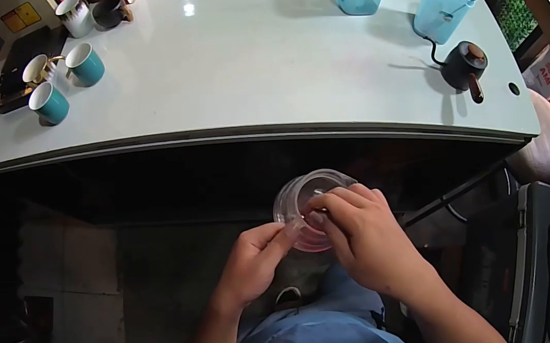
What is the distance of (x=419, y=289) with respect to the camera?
0.269 meters

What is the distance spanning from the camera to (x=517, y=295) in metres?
0.561

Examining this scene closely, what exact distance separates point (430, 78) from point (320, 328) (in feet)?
1.714

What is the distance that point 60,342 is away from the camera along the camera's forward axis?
1154mm

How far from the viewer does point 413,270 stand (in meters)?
0.273

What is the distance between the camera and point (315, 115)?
1.844 ft

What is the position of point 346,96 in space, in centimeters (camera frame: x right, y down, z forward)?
(13.0, -14.1, 57.0)

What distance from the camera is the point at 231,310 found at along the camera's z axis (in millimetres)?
333

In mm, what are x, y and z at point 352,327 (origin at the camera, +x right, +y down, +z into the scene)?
(101, 199, 367)

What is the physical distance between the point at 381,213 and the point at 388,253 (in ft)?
0.138

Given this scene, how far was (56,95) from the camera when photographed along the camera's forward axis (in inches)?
21.93

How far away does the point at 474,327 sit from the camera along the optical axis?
26.6 centimetres

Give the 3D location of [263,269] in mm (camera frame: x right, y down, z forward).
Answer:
(-12, 104, 326)

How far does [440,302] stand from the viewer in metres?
0.269
